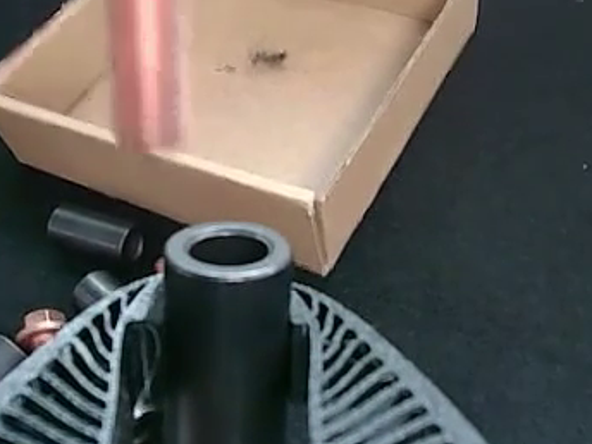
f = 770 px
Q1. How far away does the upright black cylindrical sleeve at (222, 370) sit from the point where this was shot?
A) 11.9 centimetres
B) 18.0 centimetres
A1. A

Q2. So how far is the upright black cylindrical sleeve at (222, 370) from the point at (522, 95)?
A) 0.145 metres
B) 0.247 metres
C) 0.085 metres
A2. B

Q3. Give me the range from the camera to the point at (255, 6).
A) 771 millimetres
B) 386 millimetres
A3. B

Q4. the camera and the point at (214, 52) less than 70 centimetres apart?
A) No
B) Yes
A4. B

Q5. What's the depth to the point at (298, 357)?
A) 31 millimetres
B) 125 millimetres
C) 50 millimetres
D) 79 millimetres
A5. B

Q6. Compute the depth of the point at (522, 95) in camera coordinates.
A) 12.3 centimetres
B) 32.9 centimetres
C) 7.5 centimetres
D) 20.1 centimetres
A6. B

